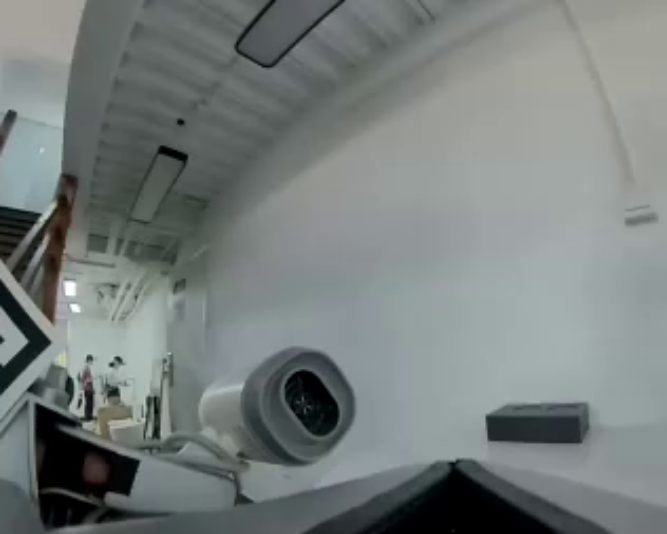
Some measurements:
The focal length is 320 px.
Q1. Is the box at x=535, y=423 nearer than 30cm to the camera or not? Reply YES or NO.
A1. NO

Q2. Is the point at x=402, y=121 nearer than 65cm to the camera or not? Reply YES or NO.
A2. NO

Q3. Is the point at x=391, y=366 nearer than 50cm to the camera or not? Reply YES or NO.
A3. NO

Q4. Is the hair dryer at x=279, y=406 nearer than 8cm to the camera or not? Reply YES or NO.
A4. NO

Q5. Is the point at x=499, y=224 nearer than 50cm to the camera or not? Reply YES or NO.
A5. NO

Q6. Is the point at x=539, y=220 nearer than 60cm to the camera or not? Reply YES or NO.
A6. NO

